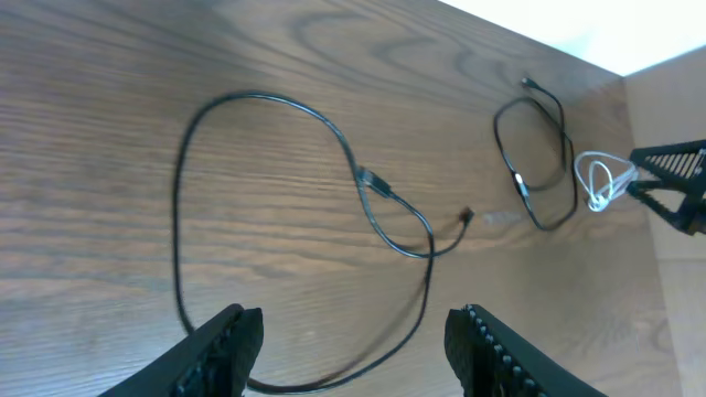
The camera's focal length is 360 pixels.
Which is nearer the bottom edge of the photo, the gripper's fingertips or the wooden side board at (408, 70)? the gripper's fingertips
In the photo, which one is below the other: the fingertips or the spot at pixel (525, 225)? the fingertips
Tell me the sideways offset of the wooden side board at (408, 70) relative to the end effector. right: 6.5cm
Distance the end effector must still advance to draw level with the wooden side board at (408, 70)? 39.8cm
